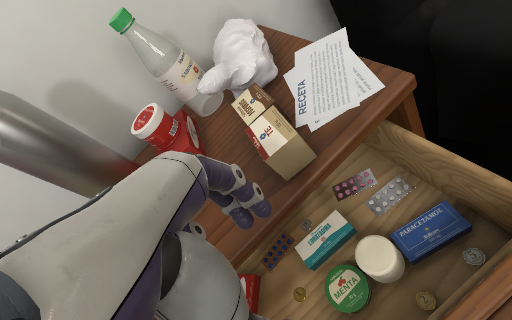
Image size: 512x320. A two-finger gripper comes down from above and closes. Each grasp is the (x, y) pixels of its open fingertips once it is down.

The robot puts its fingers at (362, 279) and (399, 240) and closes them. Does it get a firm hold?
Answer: Yes

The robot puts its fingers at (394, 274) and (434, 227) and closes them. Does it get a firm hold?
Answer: No

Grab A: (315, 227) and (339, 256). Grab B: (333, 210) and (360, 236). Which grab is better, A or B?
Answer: A

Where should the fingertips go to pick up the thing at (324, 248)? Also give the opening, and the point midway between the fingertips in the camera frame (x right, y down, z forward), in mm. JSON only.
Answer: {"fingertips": [[315, 223], [341, 259]], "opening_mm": 76, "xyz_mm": [122, 136, 477]}

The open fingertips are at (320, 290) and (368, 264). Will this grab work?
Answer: No

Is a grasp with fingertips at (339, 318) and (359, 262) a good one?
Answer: No

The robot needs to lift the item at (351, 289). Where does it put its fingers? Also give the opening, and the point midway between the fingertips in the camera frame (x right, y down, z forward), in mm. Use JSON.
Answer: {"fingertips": [[323, 279], [377, 307]], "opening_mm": 85, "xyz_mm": [138, 198, 421]}

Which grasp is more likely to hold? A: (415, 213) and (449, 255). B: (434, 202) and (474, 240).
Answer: A

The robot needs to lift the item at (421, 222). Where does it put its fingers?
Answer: [[413, 215], [448, 255]]

